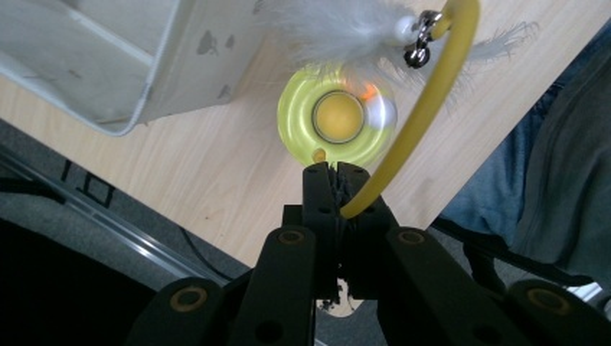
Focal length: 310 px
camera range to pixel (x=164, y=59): 18.6 centimeters.
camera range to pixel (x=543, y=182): 38.4 centimeters.
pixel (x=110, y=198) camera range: 119.9 centimeters.
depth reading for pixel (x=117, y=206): 120.8 centimeters.
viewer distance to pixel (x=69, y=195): 121.6 centimeters.
